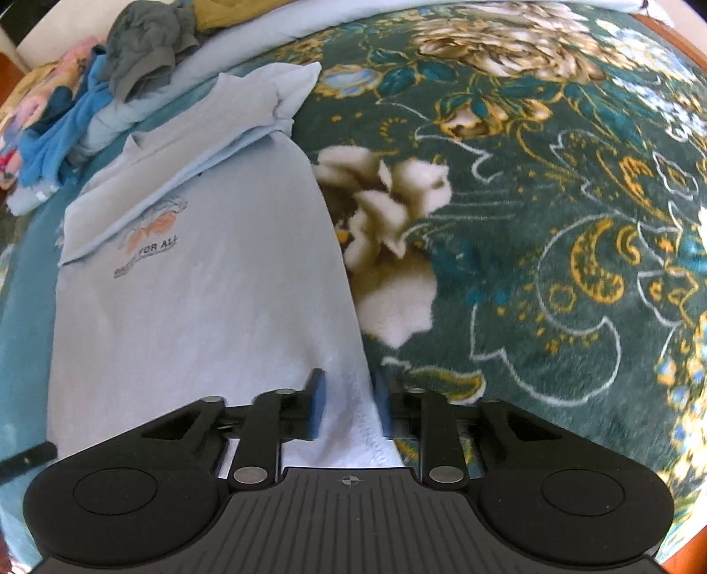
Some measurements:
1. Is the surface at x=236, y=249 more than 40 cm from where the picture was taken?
No.
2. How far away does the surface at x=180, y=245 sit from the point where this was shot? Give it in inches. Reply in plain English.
The surface at x=180, y=245 appears at a camera distance of 9.5 in.
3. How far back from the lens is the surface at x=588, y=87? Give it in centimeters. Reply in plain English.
Relative to the camera, the surface at x=588, y=87 sits at a depth of 21.0 cm.
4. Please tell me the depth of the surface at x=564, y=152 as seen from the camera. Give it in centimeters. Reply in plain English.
Relative to the camera, the surface at x=564, y=152 sits at a depth of 18.7 cm.
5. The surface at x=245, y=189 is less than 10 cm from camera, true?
No.
